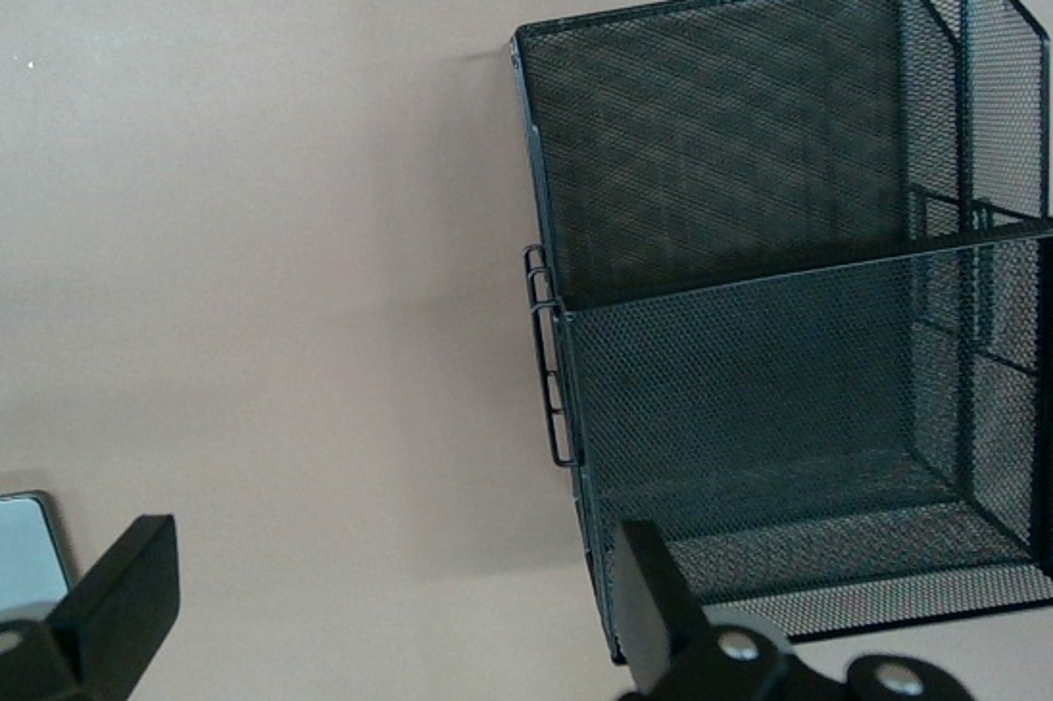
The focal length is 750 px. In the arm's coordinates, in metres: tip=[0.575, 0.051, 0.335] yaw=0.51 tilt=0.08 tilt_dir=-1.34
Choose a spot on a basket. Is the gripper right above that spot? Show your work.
Basket: pixel (790, 273)
Spot straight below the gripper: (442, 258)
Gap right in the picture ≈ 0.165 m
Gap up in the picture ≈ 0.020 m (measured in the arm's xy plane; from this camera angle, the point appears below the landing spot)
Picture right, in the arm's axes = (cos(yaw), sin(yaw)) = (cos(0.51), sin(0.51)) = (0.873, 0.488)
Picture up, in the arm's axes = (-sin(yaw), cos(yaw)) = (-0.488, 0.873)
Move = gap right × picture right + gap up × picture up = 0.165 × (0.873, 0.488) + 0.020 × (-0.488, 0.873) = (0.134, 0.098) m
Goal = tip + move = (0.575, 0.051) + (0.134, 0.098) = (0.709, 0.149) m
Length of the move = √(0.134² + 0.098²) = 0.166 m
Lined up (within 0.02 m)? 0.166 ≥ 0.02, so no
